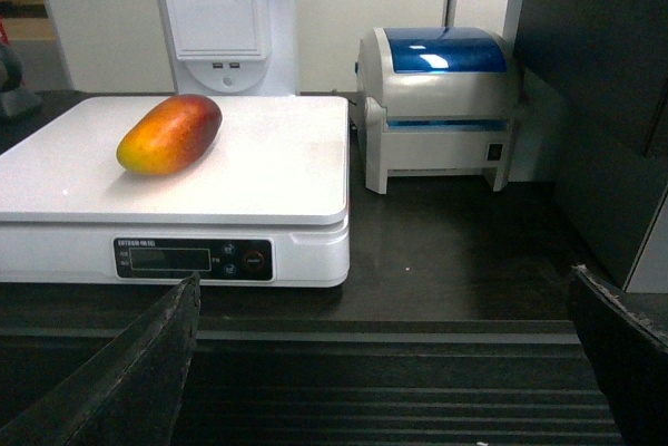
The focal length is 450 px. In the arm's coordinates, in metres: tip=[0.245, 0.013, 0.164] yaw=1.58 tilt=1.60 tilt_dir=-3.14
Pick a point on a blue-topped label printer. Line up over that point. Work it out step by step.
Blue-topped label printer: pixel (439, 106)
Where the gripper would land: below the image
Error right in the image ~ 0.099 m
Error up in the image ~ 0.397 m
Image right, in the arm's axes = (cos(yaw), sin(yaw)) = (cos(1.58), sin(1.58)) = (-0.009, 1.000)
Image up, in the arm's axes = (-sin(yaw), cos(yaw)) = (-1.000, -0.009)
Move = error right * image right + error up * image up = 0.099 * (-0.009, 1.000) + 0.397 * (-1.000, -0.009) = (-0.398, 0.095) m
New position = tip + move = (0.245, 0.013) + (-0.398, 0.095) = (-0.153, 0.108) m
Length of the move = sqrt((-0.398)**2 + 0.095**2) = 0.409 m
Lined up to begin with (within 0.02 m)? 0.409 >= 0.02, so no
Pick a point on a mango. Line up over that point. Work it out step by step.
Mango: pixel (169, 134)
Where the gripper would land: below the image
Error right in the image ~ -0.154 m
Error up in the image ~ 0.282 m
Image right, in the arm's axes = (cos(yaw), sin(yaw)) = (cos(1.58), sin(1.58)) = (-0.009, 1.000)
Image up, in the arm's axes = (-sin(yaw), cos(yaw)) = (-1.000, -0.009)
Move = error right * image right + error up * image up = -0.154 * (-0.009, 1.000) + 0.282 * (-1.000, -0.009) = (-0.281, -0.157) m
New position = tip + move = (0.245, 0.013) + (-0.281, -0.157) = (-0.036, -0.144) m
Length of the move = sqrt((-0.281)**2 + (-0.157)**2) = 0.322 m
Lined up to begin with (within 0.02 m)? 0.322 >= 0.02, so no
